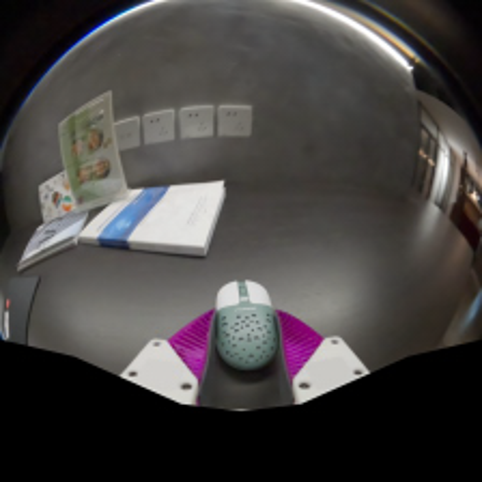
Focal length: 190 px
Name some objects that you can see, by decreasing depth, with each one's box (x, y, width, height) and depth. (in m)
white wall socket: [217, 105, 35, 33], 0.427 m
white wall socket: [179, 105, 36, 33], 0.411 m
white wall socket: [142, 110, 32, 34], 0.391 m
white wall socket: [114, 116, 26, 35], 0.379 m
white book with blue band: [80, 181, 146, 75], 0.334 m

